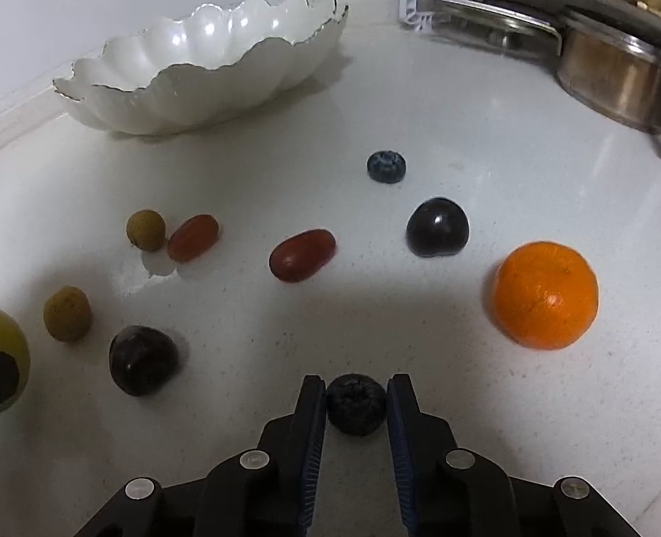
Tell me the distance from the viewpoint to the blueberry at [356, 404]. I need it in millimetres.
Roughly 109 millimetres.
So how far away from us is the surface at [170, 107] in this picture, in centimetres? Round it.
Roughly 24 centimetres.
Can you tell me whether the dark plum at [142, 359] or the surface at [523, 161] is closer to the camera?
The dark plum at [142, 359].
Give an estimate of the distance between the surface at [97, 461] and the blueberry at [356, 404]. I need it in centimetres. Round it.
Roughly 11 centimetres.
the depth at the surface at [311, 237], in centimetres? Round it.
Roughly 17 centimetres.
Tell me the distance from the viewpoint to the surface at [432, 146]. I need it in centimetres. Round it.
Roughly 25 centimetres.
